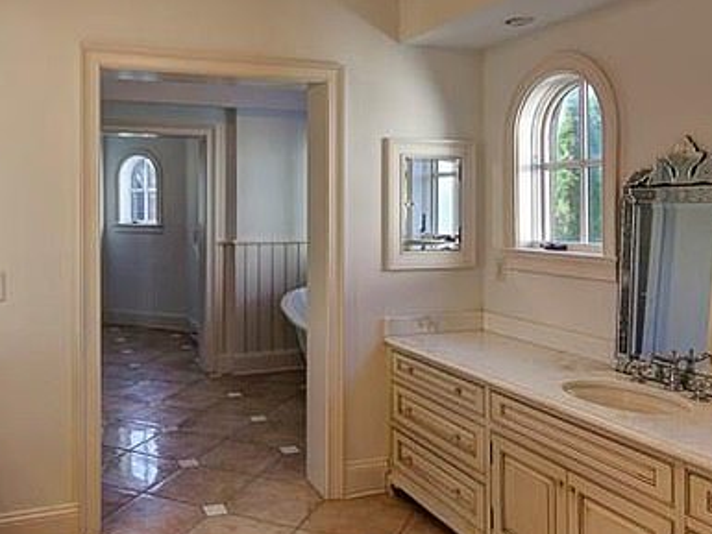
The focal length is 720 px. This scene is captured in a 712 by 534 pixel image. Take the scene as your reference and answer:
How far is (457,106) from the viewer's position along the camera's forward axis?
12.2 feet

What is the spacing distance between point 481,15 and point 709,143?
1.02 meters

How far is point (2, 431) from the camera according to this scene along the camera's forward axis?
2.83m

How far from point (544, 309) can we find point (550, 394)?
83 cm

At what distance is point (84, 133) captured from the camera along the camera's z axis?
2857mm

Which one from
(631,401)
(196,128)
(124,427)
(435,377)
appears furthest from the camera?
(196,128)

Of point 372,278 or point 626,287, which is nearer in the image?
point 626,287

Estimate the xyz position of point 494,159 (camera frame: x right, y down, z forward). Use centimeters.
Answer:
(68, -56, 374)

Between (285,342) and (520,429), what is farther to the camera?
(285,342)

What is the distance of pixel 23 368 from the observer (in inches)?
112

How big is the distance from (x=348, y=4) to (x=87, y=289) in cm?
181

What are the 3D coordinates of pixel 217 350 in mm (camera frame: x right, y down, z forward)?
(-1177, 666, 5891)

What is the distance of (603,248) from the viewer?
3.18m

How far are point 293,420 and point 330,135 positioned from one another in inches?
85.1

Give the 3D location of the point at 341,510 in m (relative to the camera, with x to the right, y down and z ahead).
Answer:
(-0.10, 1.12, 3.46)

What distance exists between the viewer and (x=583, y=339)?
3.24 metres

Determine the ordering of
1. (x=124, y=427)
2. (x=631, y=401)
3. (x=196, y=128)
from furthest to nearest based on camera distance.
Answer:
(x=196, y=128)
(x=124, y=427)
(x=631, y=401)

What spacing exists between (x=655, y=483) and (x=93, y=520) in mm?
2166

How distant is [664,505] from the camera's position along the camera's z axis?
2232 millimetres

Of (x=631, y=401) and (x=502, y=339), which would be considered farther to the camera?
(x=502, y=339)

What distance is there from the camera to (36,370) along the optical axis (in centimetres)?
287

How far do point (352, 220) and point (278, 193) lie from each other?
266 centimetres

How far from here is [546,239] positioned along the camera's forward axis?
3.63 meters
